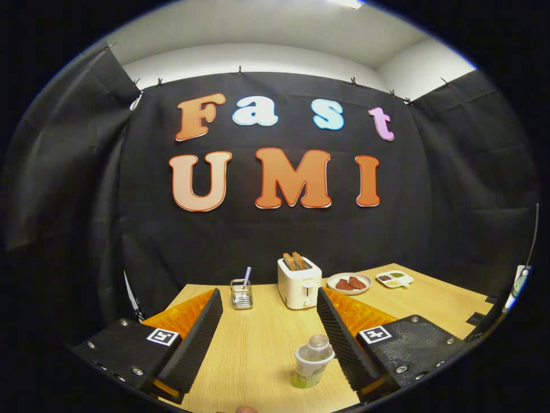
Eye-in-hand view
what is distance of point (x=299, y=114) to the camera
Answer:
Approx. 0.847 metres.
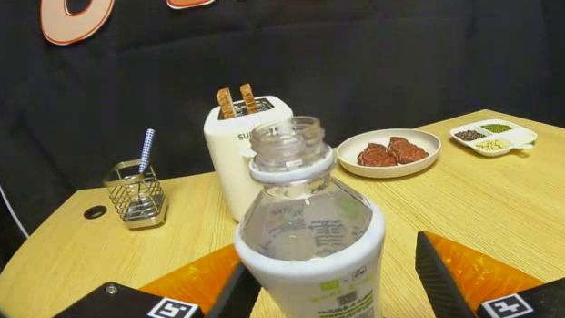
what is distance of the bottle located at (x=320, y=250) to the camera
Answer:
Approx. 0.100 metres.
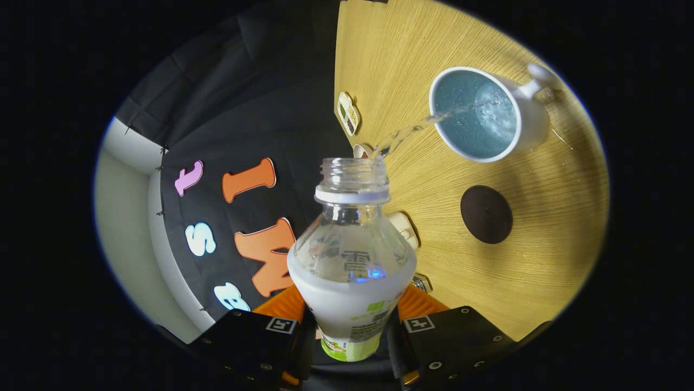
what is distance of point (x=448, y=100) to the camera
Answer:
Approx. 0.130 metres.
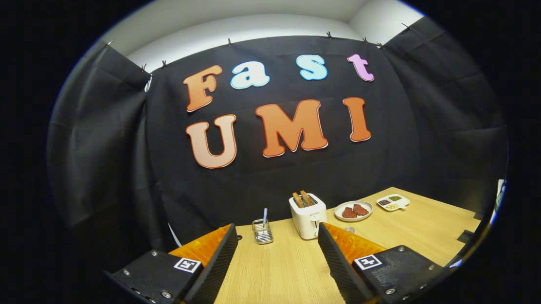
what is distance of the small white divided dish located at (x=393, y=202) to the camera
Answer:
Approx. 0.589 metres.
